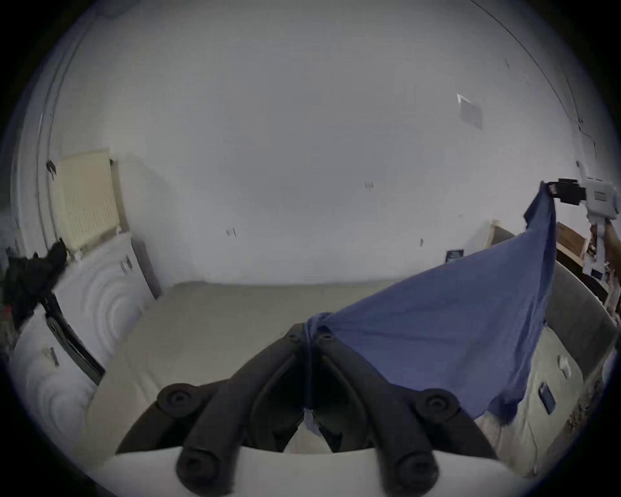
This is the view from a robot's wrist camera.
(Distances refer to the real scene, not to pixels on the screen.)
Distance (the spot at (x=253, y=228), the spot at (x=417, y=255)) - 88.6 centimetres
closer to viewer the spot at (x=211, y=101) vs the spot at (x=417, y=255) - The spot at (x=211, y=101)
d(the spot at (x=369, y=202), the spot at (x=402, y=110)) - 48.6 centimetres
